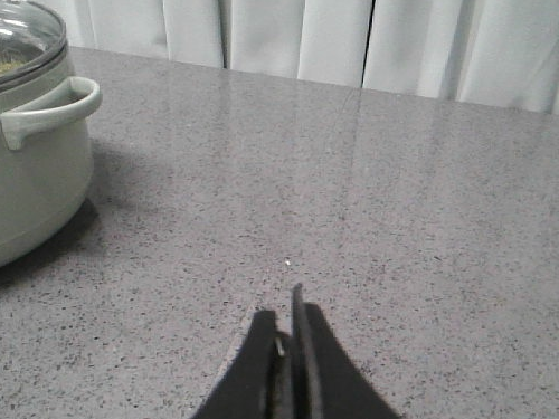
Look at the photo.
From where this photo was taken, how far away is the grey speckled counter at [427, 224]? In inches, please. 18.7 in
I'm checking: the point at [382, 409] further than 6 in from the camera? Nope
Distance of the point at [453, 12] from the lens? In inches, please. 26.5 in
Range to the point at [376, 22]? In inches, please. 27.7 in
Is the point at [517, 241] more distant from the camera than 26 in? Nope
